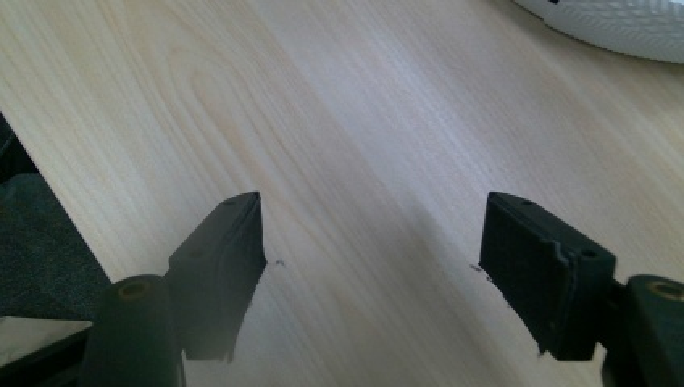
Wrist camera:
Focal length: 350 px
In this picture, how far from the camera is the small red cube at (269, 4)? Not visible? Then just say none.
none
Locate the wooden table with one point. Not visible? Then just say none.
(323, 121)
